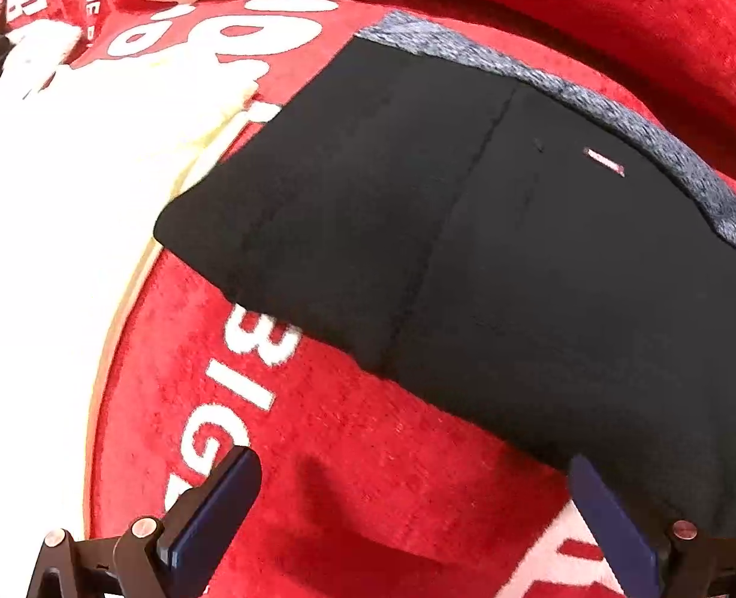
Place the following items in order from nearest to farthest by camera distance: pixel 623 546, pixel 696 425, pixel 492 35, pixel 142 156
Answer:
pixel 623 546 → pixel 696 425 → pixel 142 156 → pixel 492 35

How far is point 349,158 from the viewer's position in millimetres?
144

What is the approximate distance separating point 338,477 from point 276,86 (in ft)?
0.698

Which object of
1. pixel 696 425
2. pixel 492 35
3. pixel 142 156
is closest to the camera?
pixel 696 425

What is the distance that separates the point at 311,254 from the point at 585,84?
0.714 feet

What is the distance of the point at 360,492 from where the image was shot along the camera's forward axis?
128 mm

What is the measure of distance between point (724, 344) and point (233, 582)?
0.890 ft

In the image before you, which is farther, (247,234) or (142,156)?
(142,156)

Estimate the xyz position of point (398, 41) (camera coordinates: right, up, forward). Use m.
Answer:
(0.011, 0.134, 0.158)

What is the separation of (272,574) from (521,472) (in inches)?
4.54

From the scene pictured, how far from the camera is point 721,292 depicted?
0.437ft

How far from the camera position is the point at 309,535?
0.125 meters

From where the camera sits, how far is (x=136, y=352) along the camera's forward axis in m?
0.149

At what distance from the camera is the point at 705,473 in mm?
104

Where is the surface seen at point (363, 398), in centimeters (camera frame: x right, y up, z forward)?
(-0.2, -3.8, 13.7)

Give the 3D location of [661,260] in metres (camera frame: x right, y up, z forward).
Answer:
(0.140, 0.023, 0.138)

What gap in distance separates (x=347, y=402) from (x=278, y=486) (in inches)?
1.76

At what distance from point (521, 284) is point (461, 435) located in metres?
0.063

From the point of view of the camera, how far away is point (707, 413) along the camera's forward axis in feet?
0.374

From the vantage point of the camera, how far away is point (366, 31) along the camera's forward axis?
0.161m

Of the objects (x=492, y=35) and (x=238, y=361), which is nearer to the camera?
(x=238, y=361)

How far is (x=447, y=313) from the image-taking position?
12.9cm

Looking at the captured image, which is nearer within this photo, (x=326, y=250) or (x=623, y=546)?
(x=623, y=546)
